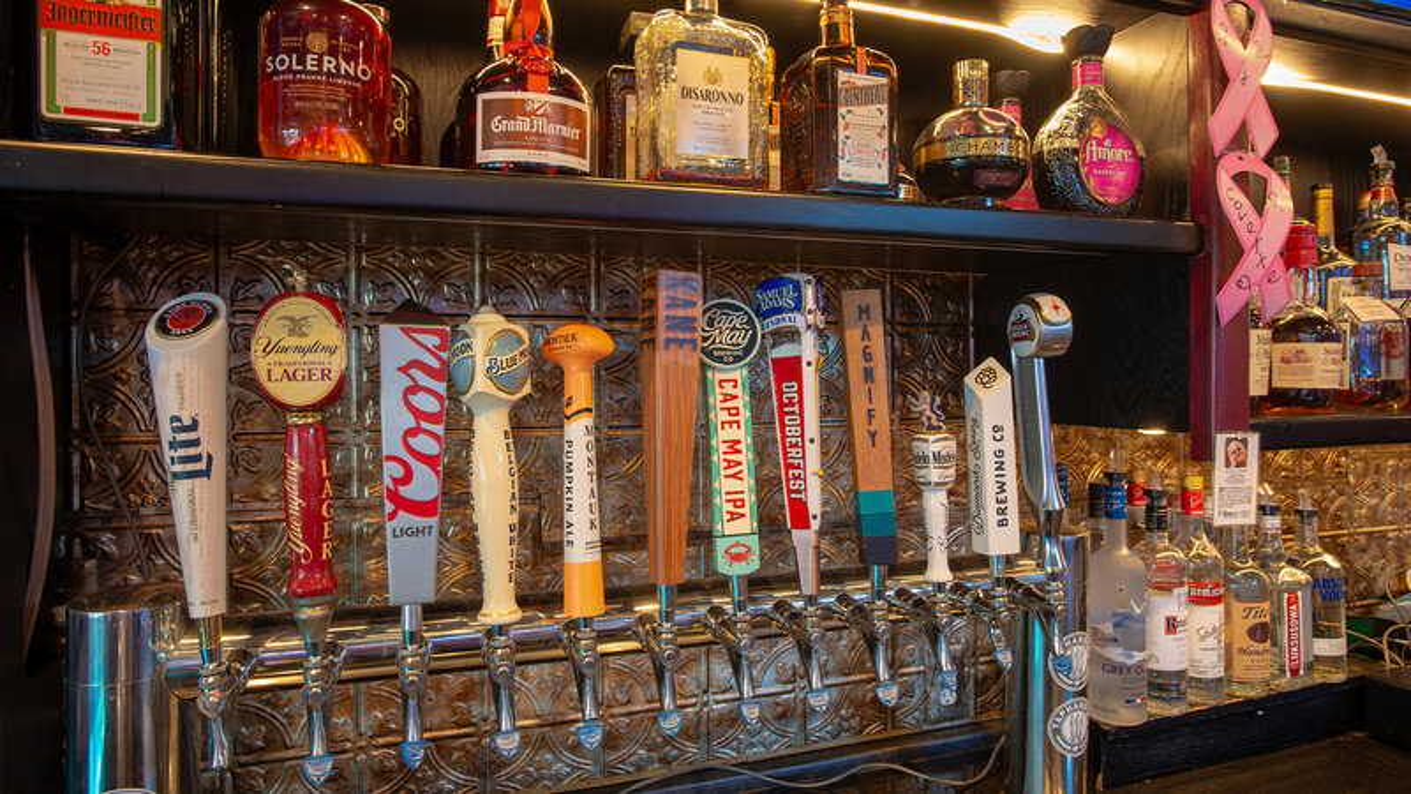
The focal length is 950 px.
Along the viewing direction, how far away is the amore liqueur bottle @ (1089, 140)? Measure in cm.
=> 102.5cm
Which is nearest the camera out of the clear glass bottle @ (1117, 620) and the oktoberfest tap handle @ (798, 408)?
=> the oktoberfest tap handle
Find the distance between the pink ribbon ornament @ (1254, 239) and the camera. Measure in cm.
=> 103.4cm
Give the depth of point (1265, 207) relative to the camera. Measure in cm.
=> 105.2cm
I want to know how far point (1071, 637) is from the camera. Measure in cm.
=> 101.9cm
